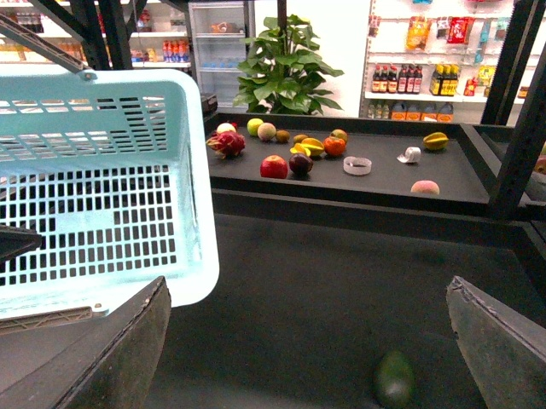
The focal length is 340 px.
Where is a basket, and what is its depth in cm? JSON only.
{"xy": [105, 169], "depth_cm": 56.6}
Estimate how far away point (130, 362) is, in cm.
7.8
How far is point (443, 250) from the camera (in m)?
0.83
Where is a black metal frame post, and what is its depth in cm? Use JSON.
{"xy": [516, 51], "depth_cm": 153.4}
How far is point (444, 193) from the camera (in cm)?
107.2
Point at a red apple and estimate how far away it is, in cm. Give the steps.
Pixel: (274, 166)
Endpoints: (260, 167), (287, 167)
Size in pixels = 287 − 260 = 27 px
Actual size ≈ 9.2 cm
Depth = focal length × actual size ÷ size in pixels = 340 × 9.2 ÷ 27 = 115.9 cm
